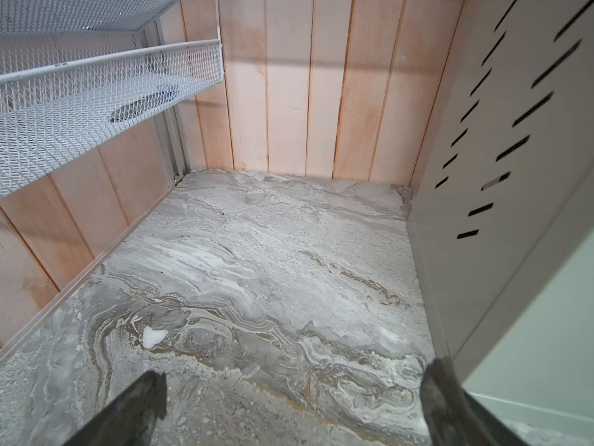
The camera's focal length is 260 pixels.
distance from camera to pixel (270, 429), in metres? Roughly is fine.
~0.17 metres

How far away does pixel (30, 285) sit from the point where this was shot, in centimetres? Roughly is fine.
~27 centimetres

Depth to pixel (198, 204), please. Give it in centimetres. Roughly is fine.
~38 centimetres

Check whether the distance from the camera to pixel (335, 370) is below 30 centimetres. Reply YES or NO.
YES

